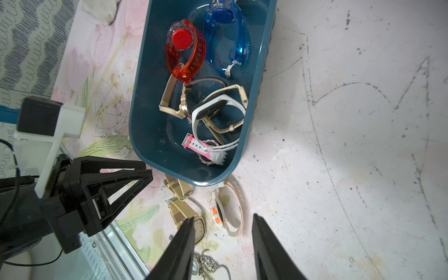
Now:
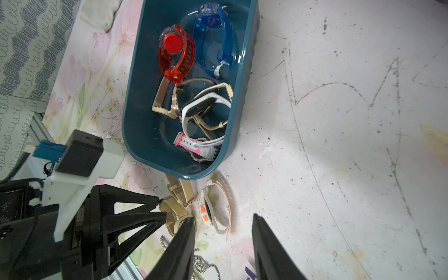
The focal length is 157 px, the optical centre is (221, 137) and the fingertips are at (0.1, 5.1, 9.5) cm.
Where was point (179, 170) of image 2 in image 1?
[188, 174]
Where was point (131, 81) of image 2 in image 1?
[138, 78]
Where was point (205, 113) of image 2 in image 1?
[215, 115]
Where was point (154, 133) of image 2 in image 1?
[161, 134]
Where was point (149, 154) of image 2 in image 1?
[156, 155]
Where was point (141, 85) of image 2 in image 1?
[148, 83]
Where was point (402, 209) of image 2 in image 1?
[426, 217]
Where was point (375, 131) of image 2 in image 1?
[399, 135]
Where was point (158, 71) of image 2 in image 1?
[165, 68]
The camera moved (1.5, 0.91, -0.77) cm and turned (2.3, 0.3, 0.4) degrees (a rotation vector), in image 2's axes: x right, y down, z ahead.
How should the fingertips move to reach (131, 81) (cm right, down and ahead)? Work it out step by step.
In image 1: (138, 78)
Lens distortion: small
Without the rotation = (138, 78) rotated by (-2.3, -0.3, -0.4) degrees = (138, 86)
Shift in x = 138 - 131 = 7 px, too small to triangulate
Depth by eye: about 22.0 cm
Right of the camera: about -12.6 cm
Down from the camera: about -7.3 cm
From the fingertips = (right, down, depth) - fingertips = (-12.6, -7.3, 22.0) - (0.1, 5.1, 9.5) = (-12.7, -12.4, 12.5) cm
Between the fingers? no
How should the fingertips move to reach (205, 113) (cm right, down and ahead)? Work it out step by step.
In image 1: (215, 115)
Lens distortion: small
Without the rotation = (215, 115) rotated by (-2.3, -0.3, -0.4) degrees = (214, 121)
Shift in x = 214 - 205 = 9 px, too small to triangulate
Depth by eye: about 22.6 cm
Right of the camera: about -2.3 cm
Down from the camera: about -3.1 cm
From the fingertips = (right, down, depth) - fingertips = (-2.3, -3.1, 22.6) - (0.1, 5.1, 9.5) = (-2.4, -8.2, 13.1) cm
Between the fingers? no
